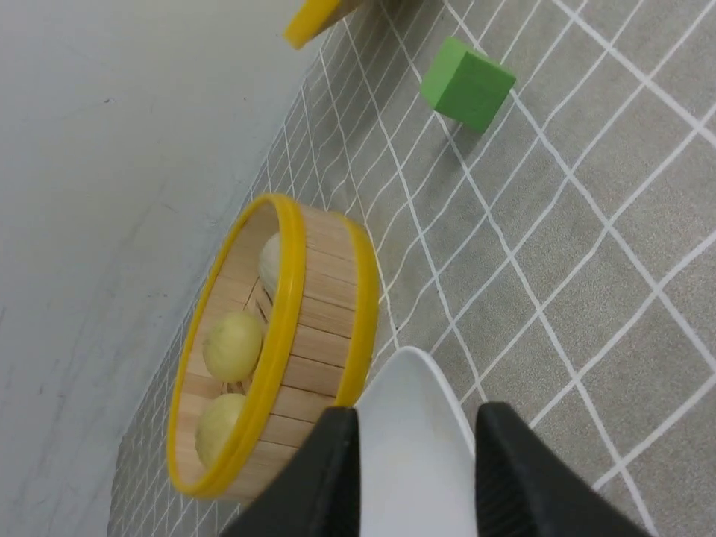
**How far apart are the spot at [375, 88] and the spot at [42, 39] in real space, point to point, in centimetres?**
41.5 cm

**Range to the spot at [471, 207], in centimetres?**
37.9 cm

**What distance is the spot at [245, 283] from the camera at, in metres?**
0.618 m

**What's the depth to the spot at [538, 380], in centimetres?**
28.7 cm

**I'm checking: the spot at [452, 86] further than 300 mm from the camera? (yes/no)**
yes

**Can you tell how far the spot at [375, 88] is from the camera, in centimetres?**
58.3 cm

